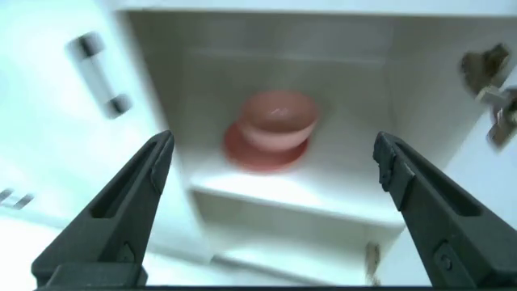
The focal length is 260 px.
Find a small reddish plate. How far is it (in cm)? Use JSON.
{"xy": [252, 158], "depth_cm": 46.3}
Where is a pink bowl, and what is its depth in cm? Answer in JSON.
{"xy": [279, 112], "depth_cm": 51.3}
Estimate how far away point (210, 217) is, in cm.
70.3
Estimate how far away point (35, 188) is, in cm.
65.2
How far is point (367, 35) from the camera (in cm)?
66.3
